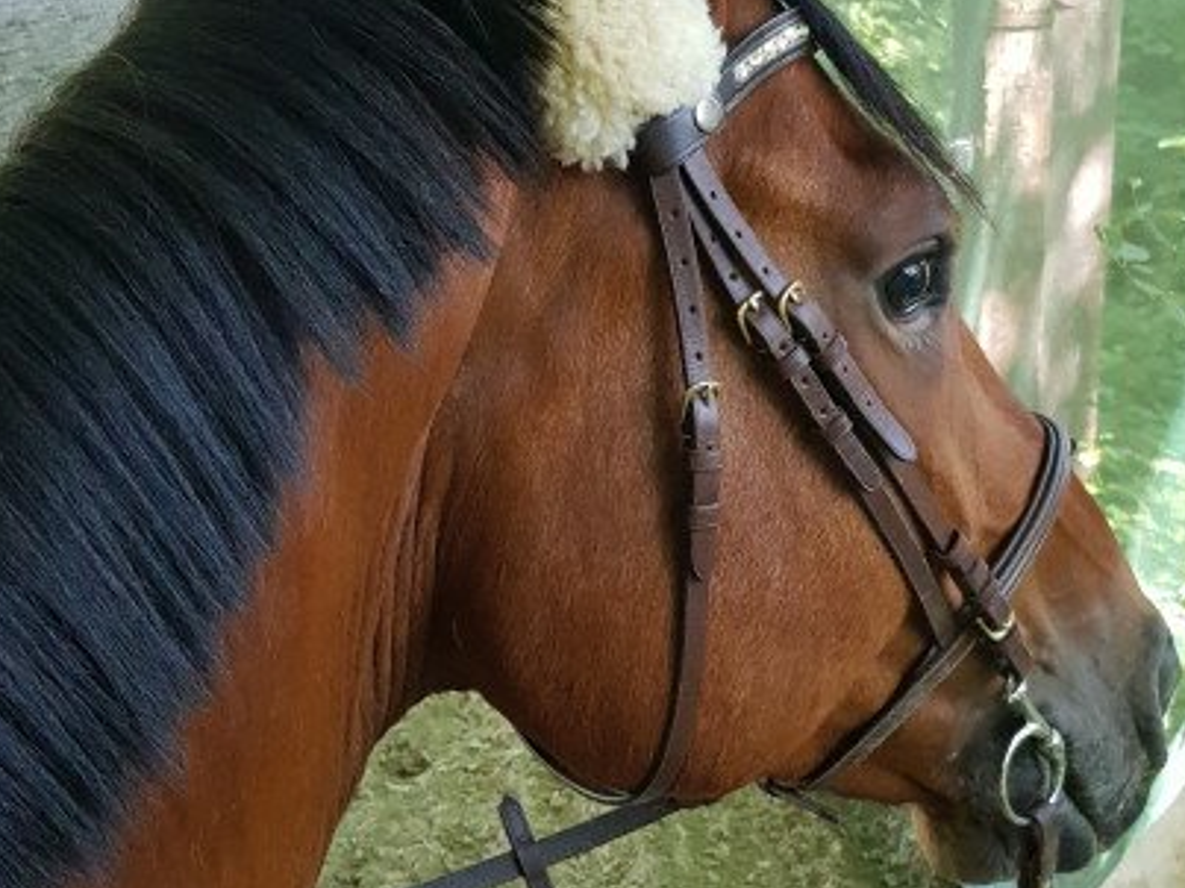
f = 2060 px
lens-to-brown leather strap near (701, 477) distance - 42.9 inches.
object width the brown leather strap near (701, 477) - 0.6 inches.
